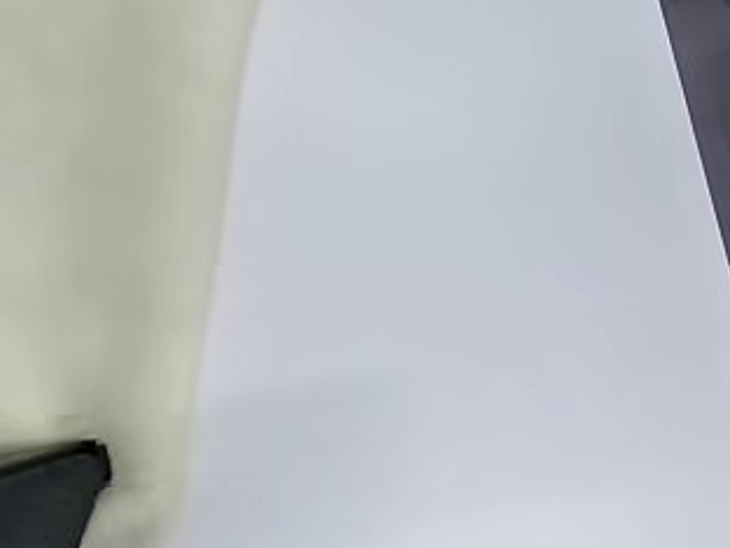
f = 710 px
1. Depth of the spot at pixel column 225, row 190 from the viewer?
about 13.5 cm
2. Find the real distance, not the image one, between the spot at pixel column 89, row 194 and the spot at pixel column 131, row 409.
about 3.3 cm
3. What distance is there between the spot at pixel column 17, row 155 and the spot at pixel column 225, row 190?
about 3.3 cm
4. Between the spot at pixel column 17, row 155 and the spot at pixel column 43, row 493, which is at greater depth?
the spot at pixel column 17, row 155
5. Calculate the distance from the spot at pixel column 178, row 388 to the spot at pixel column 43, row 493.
about 3.4 cm
